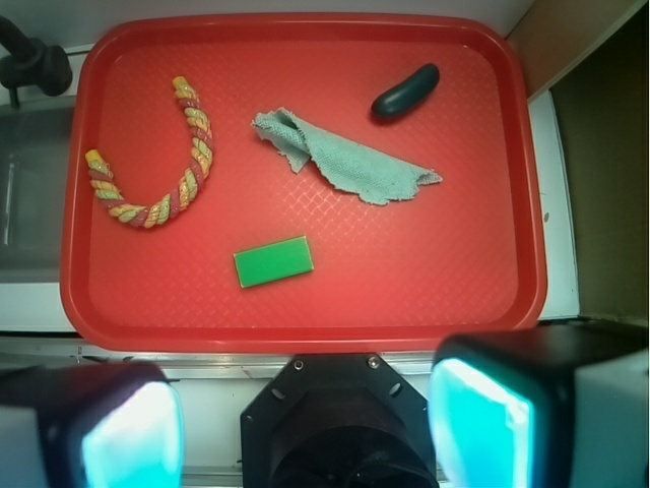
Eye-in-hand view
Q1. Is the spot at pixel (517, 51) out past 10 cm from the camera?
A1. yes

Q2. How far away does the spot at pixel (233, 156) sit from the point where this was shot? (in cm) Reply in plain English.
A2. Measured from the camera, the spot at pixel (233, 156) is 29.3 cm away.

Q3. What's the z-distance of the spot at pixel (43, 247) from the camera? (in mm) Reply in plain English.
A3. The camera is separated from the spot at pixel (43, 247) by 293 mm.

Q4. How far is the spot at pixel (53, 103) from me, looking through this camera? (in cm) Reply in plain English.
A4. The camera sees the spot at pixel (53, 103) at a depth of 30.4 cm.

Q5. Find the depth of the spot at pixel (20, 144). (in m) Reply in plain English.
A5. From the viewpoint of this photo, the spot at pixel (20, 144) is 0.300 m away.

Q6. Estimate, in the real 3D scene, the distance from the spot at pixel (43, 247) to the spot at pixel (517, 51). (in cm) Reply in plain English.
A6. The spot at pixel (43, 247) and the spot at pixel (517, 51) sit about 48.5 cm from each other.

